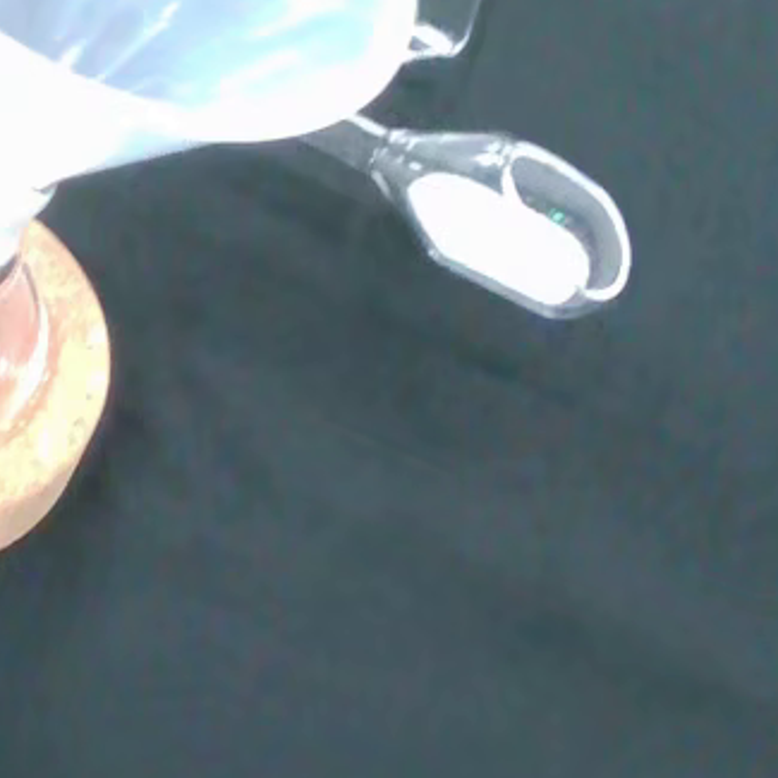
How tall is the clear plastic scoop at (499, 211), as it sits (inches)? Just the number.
0.8
